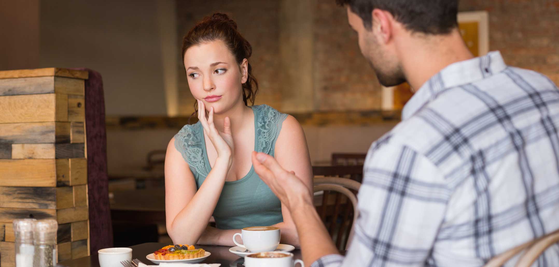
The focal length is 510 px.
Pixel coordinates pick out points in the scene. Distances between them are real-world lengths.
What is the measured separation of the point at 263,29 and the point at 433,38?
604 cm

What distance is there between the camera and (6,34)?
2777 millimetres

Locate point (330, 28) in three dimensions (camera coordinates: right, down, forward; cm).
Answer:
(59, -123, 599)

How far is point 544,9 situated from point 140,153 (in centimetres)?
493

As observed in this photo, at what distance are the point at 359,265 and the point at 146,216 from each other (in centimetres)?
162

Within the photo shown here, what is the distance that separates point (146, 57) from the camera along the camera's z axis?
6348 mm

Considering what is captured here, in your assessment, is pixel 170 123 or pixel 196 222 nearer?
pixel 196 222

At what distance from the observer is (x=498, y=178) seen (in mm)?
758

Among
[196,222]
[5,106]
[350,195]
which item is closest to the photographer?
[196,222]

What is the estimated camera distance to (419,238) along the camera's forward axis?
0.75 m

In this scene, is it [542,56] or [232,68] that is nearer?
[232,68]

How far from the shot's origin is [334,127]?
570 centimetres

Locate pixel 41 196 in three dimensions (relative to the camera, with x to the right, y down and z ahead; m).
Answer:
(-0.92, 0.24, 1.98)

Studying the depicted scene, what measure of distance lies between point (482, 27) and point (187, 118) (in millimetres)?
3571

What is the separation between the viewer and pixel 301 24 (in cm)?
605

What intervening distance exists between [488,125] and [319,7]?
5432mm

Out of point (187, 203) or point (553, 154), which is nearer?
point (553, 154)

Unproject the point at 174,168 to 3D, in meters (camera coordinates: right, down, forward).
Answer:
(-0.33, 0.11, 1.59)

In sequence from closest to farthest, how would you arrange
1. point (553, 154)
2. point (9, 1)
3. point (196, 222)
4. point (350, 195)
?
point (553, 154), point (196, 222), point (350, 195), point (9, 1)

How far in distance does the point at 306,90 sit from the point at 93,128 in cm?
405

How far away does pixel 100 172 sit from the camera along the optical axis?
221cm

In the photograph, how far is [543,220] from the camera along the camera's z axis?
2.65ft

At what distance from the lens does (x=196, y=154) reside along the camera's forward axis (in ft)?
5.30
